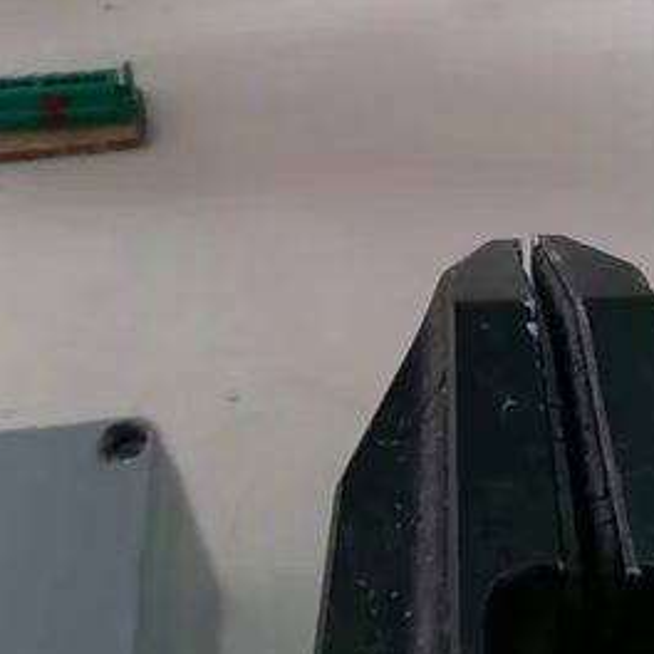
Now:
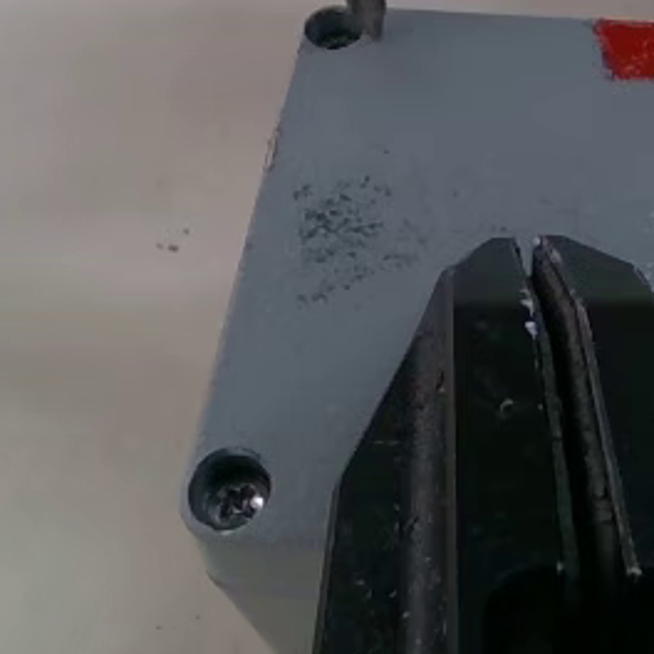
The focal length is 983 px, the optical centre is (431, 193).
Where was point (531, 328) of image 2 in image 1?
on the gripper
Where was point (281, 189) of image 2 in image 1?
out of view
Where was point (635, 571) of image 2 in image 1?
on the gripper
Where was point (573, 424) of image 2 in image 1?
on the gripper
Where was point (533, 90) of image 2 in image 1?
out of view
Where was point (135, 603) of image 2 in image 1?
out of view
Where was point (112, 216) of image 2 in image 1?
out of view
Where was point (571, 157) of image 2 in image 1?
out of view
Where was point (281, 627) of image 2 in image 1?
out of view
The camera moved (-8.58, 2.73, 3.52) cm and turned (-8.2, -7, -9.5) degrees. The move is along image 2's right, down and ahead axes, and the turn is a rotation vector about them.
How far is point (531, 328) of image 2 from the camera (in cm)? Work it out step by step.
In image 1: it moves with the camera, so can't triangulate
Depth ≈ 8.3 cm
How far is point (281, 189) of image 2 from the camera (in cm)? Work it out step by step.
In image 1: out of view, so can't triangulate
Depth ≈ 11.4 cm
